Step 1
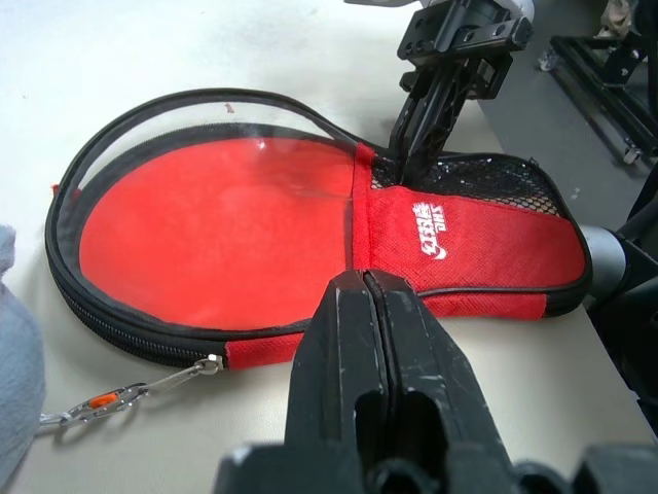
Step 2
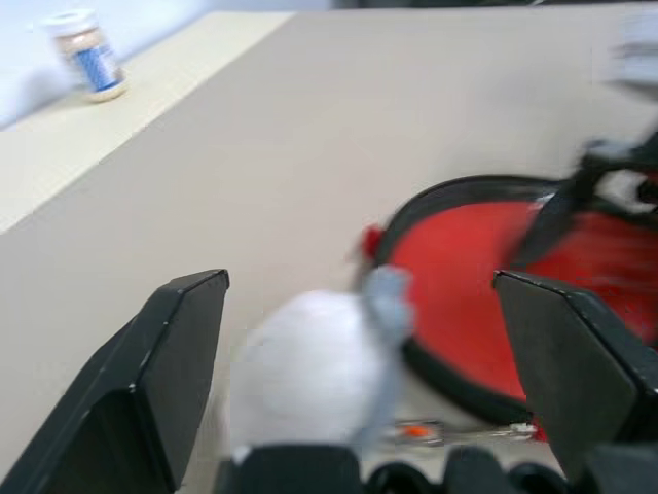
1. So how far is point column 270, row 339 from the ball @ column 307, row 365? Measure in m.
0.02 m
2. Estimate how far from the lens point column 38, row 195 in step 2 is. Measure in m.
0.39 m
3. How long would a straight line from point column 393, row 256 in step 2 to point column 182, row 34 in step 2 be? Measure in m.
0.69 m
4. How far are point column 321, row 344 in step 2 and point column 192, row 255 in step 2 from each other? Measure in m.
0.18 m
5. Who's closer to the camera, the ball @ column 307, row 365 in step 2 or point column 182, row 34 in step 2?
the ball @ column 307, row 365 in step 2
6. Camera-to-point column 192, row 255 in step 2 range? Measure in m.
0.29 m
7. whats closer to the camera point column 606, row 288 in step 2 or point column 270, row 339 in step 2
point column 270, row 339 in step 2
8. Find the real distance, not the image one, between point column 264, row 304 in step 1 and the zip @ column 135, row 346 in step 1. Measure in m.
0.06 m
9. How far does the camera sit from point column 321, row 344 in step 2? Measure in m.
0.15 m
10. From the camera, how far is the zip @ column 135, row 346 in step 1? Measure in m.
0.17 m
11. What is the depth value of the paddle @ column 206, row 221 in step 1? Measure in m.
0.22 m
